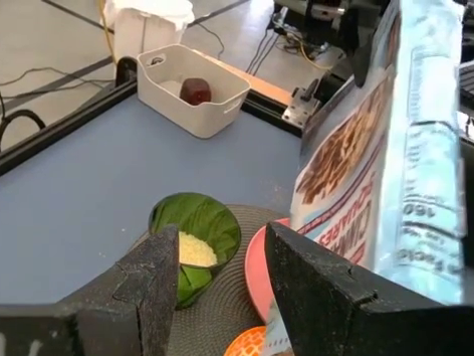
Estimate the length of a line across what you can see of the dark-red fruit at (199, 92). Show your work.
True size ≈ 6.1 cm
Edges: (180, 92), (211, 92)
Size in pixels = 211 − 180 = 31 px
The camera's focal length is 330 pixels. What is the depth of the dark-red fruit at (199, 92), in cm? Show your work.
Depth = focal length × true size ÷ size in pixels = 330 × 6.1 ÷ 31 = 64.9 cm
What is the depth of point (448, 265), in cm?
12.2
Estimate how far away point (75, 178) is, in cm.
47.1
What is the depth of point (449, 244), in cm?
12.7
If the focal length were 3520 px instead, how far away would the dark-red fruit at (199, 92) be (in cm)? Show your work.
Depth = focal length × true size ÷ size in pixels = 3520 × 6.1 ÷ 31 = 692.6 cm
